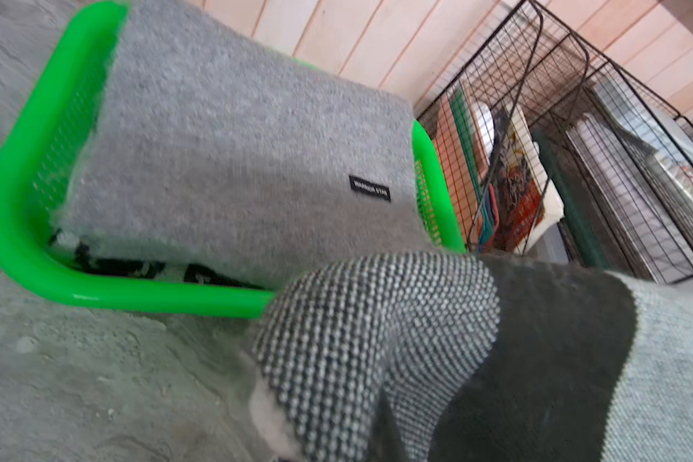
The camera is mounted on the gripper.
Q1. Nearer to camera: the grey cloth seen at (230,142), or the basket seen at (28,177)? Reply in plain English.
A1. Looking at the grey cloth seen at (230,142) and the basket seen at (28,177), what sits nearer the lens is the basket.

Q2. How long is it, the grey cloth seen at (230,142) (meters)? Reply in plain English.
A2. The estimate for the length of the grey cloth seen at (230,142) is 0.264 m.

